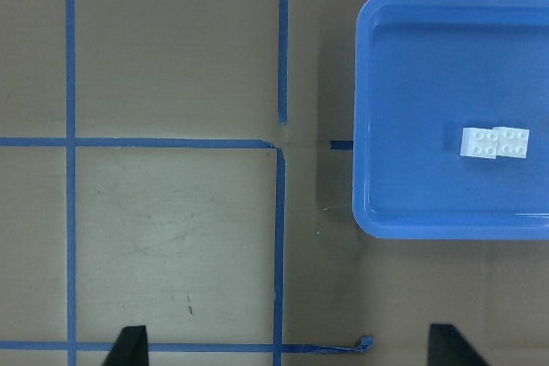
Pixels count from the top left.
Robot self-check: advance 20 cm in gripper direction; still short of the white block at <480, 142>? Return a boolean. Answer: True
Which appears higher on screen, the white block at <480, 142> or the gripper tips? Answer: In the image, the white block at <480, 142> appears higher than the gripper tips.
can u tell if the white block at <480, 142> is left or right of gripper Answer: Right, judging by the image.
